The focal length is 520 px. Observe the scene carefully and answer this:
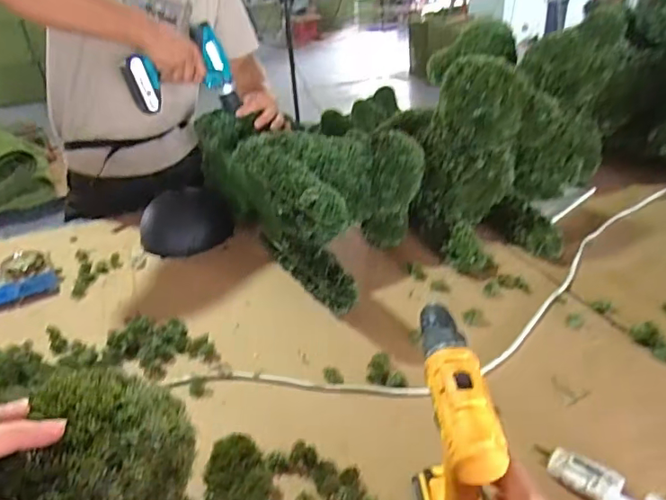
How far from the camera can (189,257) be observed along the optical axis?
1129 mm

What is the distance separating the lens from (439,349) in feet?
1.666

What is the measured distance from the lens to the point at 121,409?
1.030 ft

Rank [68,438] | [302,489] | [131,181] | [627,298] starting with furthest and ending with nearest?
[131,181], [627,298], [302,489], [68,438]

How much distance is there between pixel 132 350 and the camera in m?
0.843

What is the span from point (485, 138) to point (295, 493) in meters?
0.728

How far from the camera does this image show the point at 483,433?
0.435 m

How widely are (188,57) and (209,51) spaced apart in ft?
0.218

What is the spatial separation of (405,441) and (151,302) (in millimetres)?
591

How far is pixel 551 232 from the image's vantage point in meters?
1.014

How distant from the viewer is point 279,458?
64.4 centimetres

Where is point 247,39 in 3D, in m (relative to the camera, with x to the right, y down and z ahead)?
(-0.234, -0.576, 1.406)

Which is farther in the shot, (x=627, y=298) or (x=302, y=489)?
(x=627, y=298)

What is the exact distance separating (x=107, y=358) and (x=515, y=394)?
2.071ft

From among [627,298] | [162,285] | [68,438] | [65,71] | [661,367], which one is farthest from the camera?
[65,71]

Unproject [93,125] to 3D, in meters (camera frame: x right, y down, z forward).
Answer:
(-0.585, -0.304, 1.244)

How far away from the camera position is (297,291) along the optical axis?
0.982 m

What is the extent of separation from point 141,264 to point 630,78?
4.222 feet

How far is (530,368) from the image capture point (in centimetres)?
77.4

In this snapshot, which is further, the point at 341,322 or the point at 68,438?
the point at 341,322

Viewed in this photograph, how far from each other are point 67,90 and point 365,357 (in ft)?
3.110

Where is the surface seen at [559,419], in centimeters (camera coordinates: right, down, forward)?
(30.1, 22.5, 69.8)

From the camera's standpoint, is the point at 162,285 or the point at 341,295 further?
the point at 162,285
